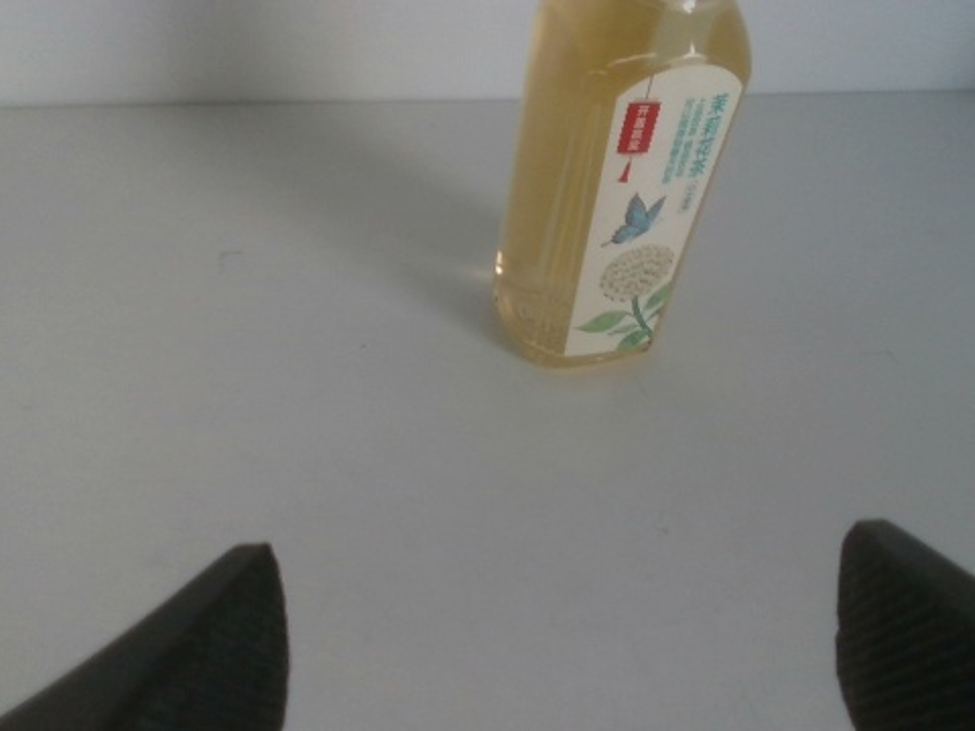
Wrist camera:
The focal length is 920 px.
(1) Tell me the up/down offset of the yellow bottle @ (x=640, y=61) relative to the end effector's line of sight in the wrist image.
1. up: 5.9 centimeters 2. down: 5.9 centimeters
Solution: 1
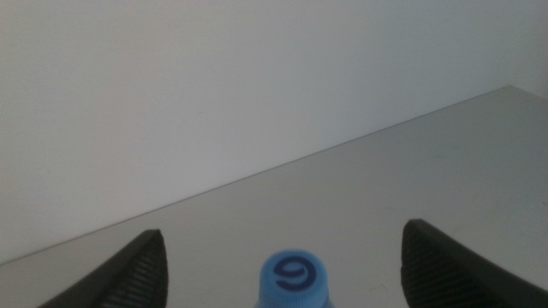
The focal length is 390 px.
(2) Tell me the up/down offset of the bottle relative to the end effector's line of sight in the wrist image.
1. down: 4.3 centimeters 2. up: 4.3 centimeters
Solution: 1
